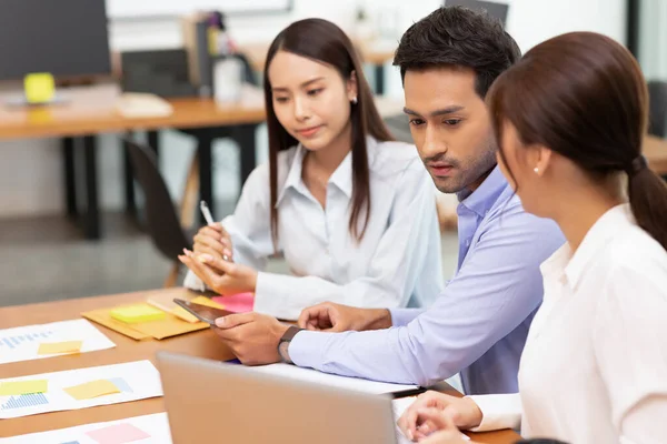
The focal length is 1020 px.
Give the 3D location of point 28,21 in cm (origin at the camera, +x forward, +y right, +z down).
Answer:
(467, -139, -92)

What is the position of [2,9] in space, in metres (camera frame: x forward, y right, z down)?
(4.61, -1.49, -0.96)

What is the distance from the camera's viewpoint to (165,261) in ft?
17.3

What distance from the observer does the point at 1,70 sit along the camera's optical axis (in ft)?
15.3

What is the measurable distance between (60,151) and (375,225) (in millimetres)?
4095

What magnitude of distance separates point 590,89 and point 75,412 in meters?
0.97

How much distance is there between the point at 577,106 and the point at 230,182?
17.4 ft

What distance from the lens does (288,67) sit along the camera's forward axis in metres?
2.43

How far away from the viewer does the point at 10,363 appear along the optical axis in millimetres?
1910

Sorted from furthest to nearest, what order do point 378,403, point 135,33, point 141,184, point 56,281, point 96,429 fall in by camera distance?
point 135,33 → point 56,281 → point 141,184 → point 96,429 → point 378,403

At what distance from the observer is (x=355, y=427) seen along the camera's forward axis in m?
1.15

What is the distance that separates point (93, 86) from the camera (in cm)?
534

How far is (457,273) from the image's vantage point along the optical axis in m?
1.83

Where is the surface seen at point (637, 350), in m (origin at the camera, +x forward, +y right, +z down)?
(1.26, 0.37, 0.16)

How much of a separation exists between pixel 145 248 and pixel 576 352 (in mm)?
4316

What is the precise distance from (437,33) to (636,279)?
0.69 meters

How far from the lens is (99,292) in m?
4.71

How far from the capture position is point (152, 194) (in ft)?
11.6

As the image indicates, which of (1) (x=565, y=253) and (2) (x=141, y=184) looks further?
(2) (x=141, y=184)

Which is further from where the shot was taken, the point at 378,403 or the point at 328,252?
the point at 328,252

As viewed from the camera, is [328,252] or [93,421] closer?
[93,421]

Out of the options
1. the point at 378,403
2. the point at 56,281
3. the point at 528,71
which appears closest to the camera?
the point at 378,403

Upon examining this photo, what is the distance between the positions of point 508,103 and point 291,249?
1194 millimetres
